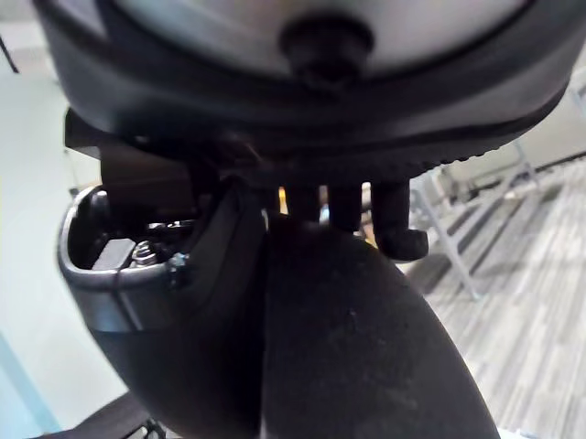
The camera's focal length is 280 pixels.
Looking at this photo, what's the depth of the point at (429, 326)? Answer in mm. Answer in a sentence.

The depth of the point at (429, 326) is 67 millimetres.

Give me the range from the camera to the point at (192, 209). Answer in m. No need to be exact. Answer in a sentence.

The point at (192, 209) appears at a camera distance of 0.06 metres.

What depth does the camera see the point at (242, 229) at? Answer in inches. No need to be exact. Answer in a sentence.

Seen from the camera, the point at (242, 229) lies at a depth of 3 inches.

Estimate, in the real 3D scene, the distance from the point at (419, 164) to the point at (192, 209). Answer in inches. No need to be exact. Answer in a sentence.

The point at (192, 209) lies at a distance from the point at (419, 164) of about 2 inches.

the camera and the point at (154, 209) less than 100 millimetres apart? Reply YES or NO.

YES

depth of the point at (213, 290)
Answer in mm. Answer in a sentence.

The point at (213, 290) is at a depth of 56 millimetres.

